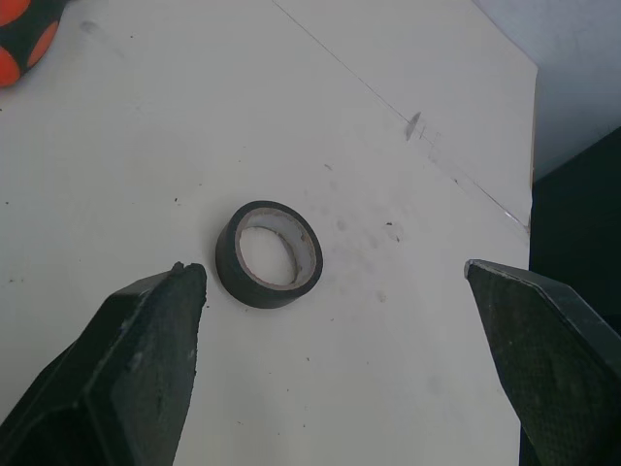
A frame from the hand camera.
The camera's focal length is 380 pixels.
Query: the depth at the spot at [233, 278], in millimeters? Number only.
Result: 167
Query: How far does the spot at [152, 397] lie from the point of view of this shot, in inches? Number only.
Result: 2.6
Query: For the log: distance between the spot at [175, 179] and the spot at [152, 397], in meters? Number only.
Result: 0.136
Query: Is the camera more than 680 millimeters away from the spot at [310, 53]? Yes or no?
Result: No.
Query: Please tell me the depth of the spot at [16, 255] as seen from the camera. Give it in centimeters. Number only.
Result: 13.5
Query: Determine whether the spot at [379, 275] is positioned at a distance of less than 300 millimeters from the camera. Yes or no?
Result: Yes.
